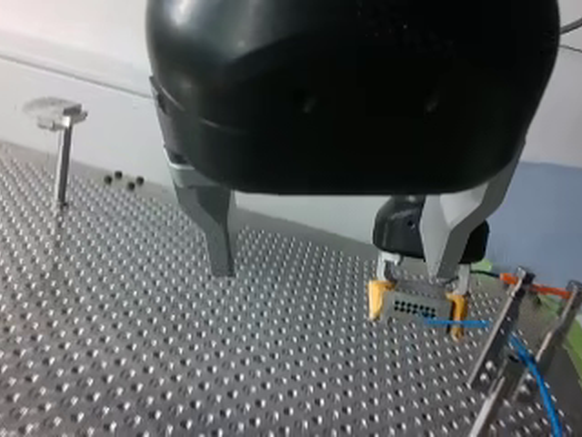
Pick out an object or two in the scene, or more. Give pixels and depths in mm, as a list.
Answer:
- clip [522, 275]: 242 mm

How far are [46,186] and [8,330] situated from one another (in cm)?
29.8

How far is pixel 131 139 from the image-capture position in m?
1.22

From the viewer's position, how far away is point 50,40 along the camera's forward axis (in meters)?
1.29

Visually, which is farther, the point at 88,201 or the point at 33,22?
the point at 33,22

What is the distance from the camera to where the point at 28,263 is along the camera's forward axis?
470 millimetres

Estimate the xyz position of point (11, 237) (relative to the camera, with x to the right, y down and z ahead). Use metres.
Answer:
(-0.254, 0.017, 0.504)

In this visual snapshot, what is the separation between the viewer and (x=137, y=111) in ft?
3.92

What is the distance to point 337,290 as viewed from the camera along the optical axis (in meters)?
0.57

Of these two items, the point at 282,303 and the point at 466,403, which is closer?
the point at 466,403

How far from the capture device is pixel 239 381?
0.39 meters

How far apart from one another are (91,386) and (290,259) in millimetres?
299

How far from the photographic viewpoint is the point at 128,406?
0.34m

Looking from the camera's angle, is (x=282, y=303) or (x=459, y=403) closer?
(x=459, y=403)

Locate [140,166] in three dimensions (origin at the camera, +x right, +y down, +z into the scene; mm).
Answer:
(-334, -115, 1236)

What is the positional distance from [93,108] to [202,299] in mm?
857

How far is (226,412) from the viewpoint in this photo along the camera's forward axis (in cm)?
35.6

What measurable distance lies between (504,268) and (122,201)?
54.1 centimetres
